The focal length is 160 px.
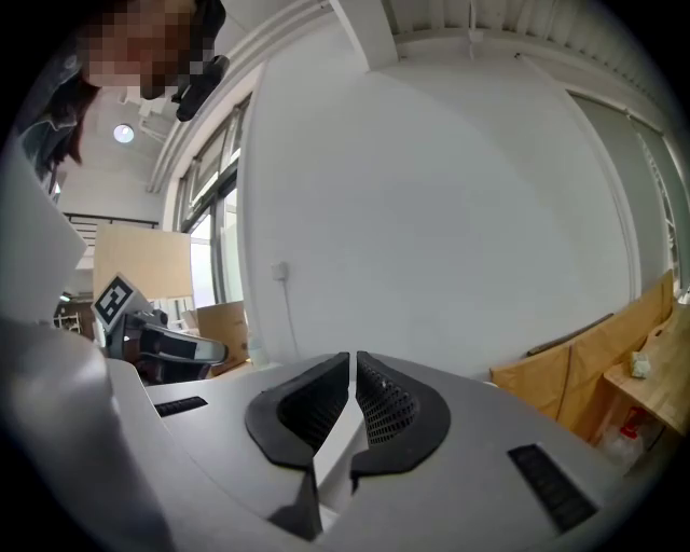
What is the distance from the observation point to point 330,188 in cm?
72.0

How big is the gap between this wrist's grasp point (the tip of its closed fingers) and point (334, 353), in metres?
0.705

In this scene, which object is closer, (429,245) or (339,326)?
(429,245)

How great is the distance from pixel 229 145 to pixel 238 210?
1923 millimetres

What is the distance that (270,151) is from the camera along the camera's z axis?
88.2cm

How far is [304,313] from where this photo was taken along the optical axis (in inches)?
31.31

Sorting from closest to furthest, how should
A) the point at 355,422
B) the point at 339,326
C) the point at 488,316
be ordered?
the point at 355,422 < the point at 488,316 < the point at 339,326

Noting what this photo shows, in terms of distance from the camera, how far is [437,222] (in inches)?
21.93

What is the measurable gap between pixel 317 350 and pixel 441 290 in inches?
25.04

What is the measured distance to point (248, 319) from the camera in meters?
0.945

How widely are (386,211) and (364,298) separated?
0.365 metres

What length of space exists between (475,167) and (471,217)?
21.8 centimetres

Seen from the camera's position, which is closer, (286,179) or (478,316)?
(478,316)

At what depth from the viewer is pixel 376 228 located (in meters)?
0.646

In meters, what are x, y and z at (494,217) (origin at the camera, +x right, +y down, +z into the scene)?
(0.537, -0.216, 0.474)

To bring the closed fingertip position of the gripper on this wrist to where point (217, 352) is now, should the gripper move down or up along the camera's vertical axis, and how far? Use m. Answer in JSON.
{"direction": "down", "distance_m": 0.034}

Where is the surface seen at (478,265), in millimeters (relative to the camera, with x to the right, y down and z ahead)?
(464, -33, 507)

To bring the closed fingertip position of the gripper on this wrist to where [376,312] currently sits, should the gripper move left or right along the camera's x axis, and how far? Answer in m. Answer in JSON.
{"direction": "right", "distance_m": 0.114}

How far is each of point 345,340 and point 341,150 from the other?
911mm

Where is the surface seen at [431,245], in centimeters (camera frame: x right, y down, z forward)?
(30.3, -11.0, 56.8)

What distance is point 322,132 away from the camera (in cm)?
72.7

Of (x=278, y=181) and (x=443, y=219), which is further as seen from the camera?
(x=278, y=181)

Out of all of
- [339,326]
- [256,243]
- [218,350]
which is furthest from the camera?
[256,243]

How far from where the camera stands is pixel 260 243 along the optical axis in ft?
2.987

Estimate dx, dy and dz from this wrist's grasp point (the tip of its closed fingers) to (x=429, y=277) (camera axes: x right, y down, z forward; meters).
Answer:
(0.301, -0.043, 0.468)

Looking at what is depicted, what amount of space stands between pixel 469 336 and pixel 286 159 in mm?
1291

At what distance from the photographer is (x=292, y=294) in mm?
822
